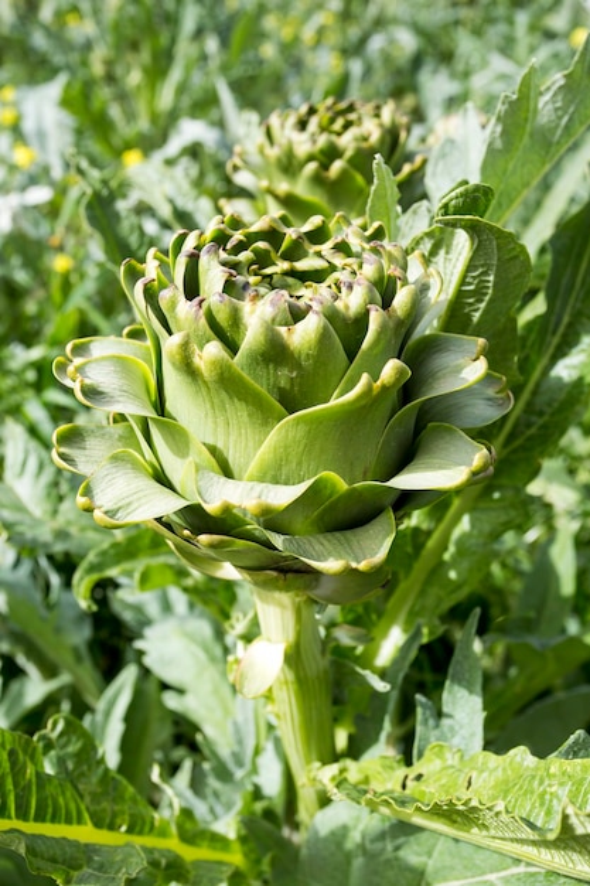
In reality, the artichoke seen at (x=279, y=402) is 11.3 cm wide.
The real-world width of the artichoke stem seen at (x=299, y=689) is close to 1.7 cm.
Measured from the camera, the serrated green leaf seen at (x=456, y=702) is 46.5 cm away.
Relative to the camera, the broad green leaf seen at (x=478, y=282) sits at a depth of 43.3 cm.
